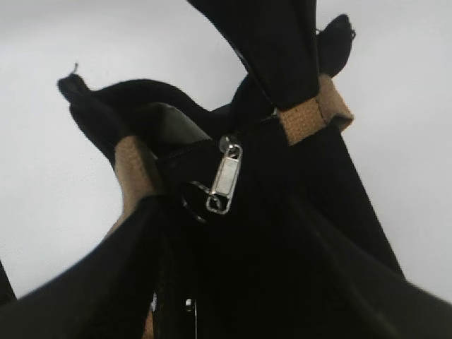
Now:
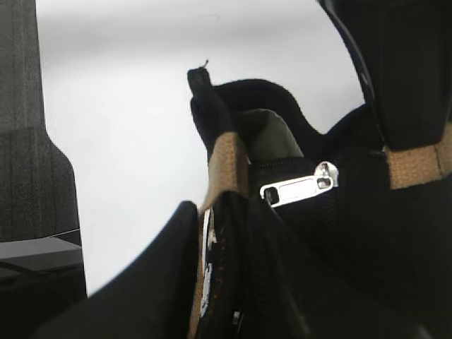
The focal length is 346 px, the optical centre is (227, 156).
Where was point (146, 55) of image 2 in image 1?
[16, 17]
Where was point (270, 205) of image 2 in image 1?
moved
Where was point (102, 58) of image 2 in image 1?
out of view
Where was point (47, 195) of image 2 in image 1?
out of view
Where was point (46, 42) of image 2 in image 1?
out of view
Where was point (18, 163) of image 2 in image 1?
out of view
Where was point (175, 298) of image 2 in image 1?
on the gripper
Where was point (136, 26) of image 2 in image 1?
out of view
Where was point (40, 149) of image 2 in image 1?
out of view
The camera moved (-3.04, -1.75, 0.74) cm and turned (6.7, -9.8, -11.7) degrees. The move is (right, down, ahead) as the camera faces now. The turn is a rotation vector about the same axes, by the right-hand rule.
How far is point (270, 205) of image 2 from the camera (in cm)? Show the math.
Same point in image 1: it moved, so can't triangulate
Depth by eye ≈ 11.2 cm
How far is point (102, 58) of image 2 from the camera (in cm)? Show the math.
Same point in image 1: out of view, so can't triangulate
Depth by eye ≈ 40.2 cm
